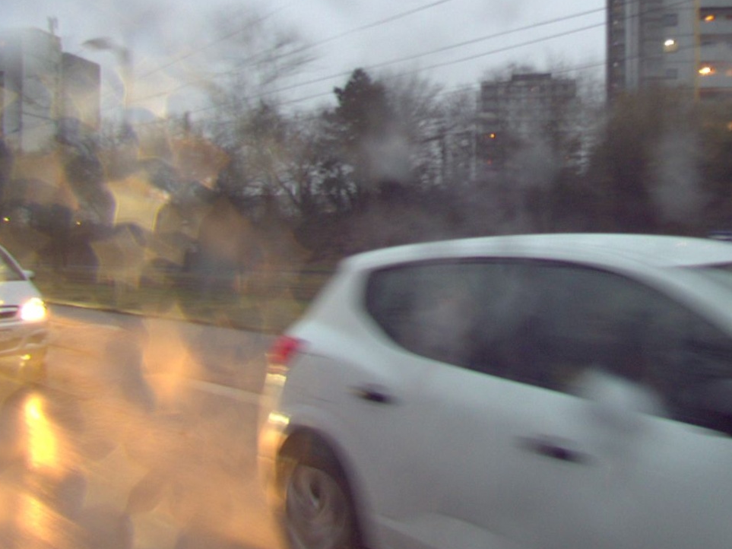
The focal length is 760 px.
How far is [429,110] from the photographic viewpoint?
162 ft

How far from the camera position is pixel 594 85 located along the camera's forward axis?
22.6 metres

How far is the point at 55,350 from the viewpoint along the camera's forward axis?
11050 mm

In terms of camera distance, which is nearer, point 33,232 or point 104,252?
point 104,252

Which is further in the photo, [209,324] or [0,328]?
[209,324]

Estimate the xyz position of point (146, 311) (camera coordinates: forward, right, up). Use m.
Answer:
(16.79, -4.47, -0.71)

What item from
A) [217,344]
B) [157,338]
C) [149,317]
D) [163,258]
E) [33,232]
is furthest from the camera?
[33,232]

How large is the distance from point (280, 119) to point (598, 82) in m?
12.0

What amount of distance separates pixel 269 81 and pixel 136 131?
110 feet

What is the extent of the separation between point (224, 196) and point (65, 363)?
57.5 metres

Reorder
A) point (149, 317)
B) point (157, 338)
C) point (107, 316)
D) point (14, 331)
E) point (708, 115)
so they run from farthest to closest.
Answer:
point (708, 115), point (107, 316), point (149, 317), point (157, 338), point (14, 331)

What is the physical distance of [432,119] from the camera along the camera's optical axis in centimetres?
4740

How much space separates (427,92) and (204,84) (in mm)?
32988

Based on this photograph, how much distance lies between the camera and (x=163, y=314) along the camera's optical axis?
630 inches

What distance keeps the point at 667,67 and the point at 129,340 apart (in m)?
9.30

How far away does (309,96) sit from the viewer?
46.7 feet

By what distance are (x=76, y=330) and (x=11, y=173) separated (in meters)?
51.9

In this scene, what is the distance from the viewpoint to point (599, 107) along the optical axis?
74.6 ft

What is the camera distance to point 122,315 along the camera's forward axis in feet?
56.9

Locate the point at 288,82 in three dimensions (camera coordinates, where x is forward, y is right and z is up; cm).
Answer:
(1461, -142, 355)

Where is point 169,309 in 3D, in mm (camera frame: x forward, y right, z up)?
(16590, -3943, -687)

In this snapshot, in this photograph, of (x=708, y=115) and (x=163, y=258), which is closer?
(x=708, y=115)

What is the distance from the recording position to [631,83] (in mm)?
21918
